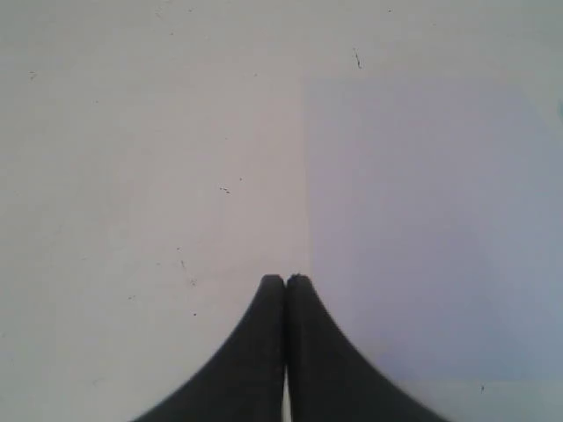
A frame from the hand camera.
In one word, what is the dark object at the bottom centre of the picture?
Gripper
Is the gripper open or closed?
It looks closed.
How far away from the viewer does the spot at (535,193) sit in centimeters?
30.7
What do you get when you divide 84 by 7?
Dividing 84 by 7 gives 12.
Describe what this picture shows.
A dark gripper points up from the bottom edge over a pale, scuffed surface with a faint lavender rectangular area on the right.
Depth to the spot at (383,191), please. Answer in centimeters.
30.5
Given the point at (423,229) and the spot at (34,385), return the one farther from the camera.
point at (423,229)
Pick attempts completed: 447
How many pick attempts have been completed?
447 pick attempts
